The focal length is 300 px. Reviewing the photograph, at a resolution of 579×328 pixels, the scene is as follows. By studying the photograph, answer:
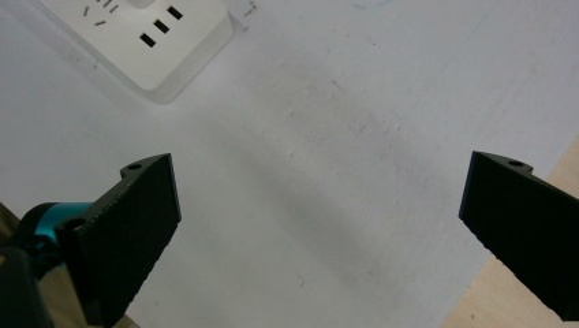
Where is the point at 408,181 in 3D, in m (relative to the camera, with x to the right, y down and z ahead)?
(0.096, 0.014, 0.238)

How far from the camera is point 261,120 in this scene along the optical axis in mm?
237

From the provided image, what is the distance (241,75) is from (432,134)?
16.4 centimetres

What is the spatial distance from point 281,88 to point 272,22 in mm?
58

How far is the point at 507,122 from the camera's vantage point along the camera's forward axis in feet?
0.81

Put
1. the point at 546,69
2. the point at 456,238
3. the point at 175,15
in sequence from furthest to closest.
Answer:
the point at 546,69 → the point at 456,238 → the point at 175,15

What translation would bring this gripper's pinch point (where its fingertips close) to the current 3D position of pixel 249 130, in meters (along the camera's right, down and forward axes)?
(-0.040, -0.033, 0.123)

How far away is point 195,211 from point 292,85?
0.412 ft

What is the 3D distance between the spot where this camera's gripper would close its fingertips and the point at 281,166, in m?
0.12

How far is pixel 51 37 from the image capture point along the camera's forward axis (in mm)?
236

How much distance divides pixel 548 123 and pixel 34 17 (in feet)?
1.42

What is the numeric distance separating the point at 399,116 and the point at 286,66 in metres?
0.10

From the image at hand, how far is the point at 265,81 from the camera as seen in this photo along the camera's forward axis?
24.1 centimetres

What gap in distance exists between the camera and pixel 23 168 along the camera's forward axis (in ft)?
0.73

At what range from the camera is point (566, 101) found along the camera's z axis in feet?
0.83

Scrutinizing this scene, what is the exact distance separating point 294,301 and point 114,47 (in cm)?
22.6

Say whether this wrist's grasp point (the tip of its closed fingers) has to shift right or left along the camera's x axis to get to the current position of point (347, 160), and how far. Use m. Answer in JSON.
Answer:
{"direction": "right", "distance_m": 0.038}

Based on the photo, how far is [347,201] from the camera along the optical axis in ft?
0.77

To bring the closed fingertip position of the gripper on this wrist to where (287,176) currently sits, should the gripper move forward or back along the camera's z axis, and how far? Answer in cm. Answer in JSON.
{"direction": "forward", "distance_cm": 12.1}

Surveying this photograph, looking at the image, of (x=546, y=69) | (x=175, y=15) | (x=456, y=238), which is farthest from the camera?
(x=546, y=69)

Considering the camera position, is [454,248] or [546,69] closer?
[454,248]

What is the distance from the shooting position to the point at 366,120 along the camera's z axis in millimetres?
242

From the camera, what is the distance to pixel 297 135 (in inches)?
9.34

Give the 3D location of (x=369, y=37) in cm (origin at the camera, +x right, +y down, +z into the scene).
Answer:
(6.8, -10.7, 25.0)

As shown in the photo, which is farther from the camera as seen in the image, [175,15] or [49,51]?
[49,51]

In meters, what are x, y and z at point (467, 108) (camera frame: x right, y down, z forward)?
(0.150, -0.046, 0.247)

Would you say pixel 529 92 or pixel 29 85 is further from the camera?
pixel 529 92
